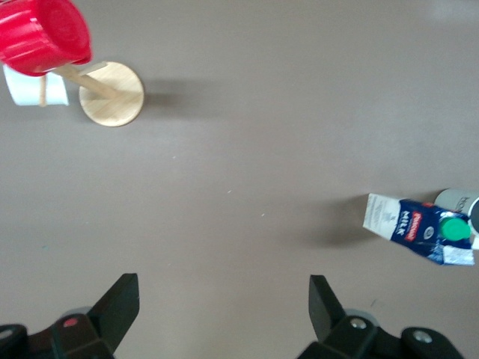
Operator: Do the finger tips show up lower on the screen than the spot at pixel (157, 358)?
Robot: no
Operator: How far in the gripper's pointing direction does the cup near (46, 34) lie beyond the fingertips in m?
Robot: 0.127 m
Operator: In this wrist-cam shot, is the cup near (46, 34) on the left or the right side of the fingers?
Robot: left
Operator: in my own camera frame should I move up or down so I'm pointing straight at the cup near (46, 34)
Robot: up
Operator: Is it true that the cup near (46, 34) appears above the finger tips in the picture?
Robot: yes
